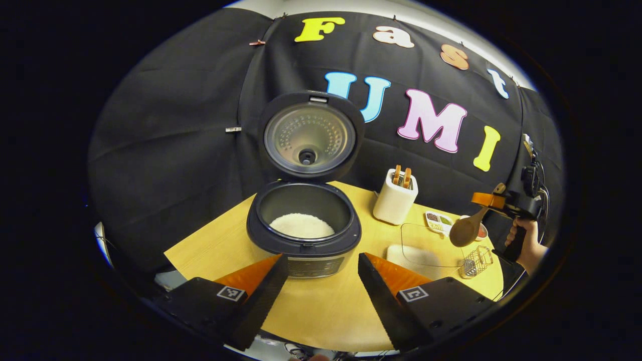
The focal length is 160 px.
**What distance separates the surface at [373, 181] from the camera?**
81.1 cm

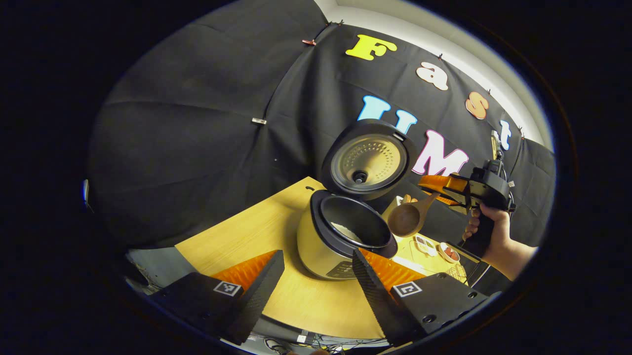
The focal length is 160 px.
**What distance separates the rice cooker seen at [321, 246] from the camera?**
26.5 cm

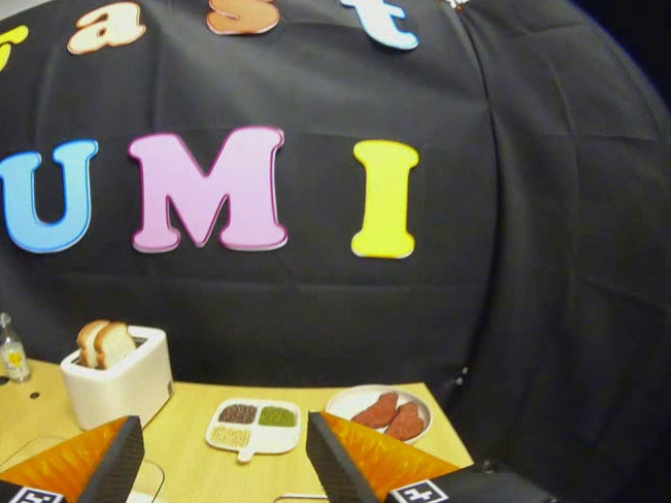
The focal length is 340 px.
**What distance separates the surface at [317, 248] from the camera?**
79.2 cm

